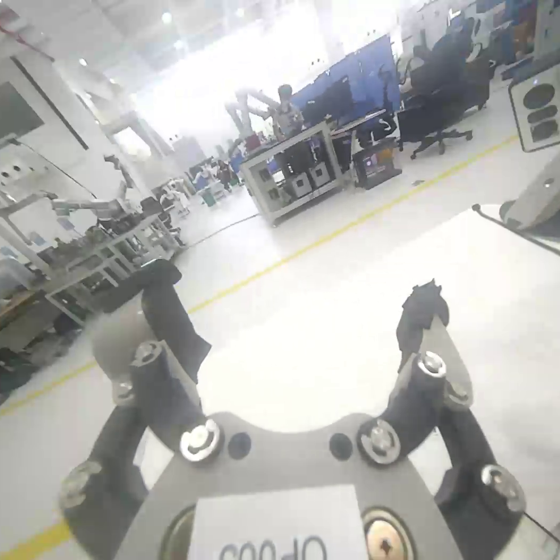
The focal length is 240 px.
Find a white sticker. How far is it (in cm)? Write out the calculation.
Pixel: (307, 524)
Edges: (194, 522), (361, 522)
Size in the image = 361 − 194 = 167 px
Real size ≈ 3.3 cm
Distance = focal length × real size ÷ size in the image = 240 × 3.3 ÷ 167 = 4.7 cm
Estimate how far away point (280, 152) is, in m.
3.294
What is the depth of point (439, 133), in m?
3.004
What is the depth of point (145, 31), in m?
4.774
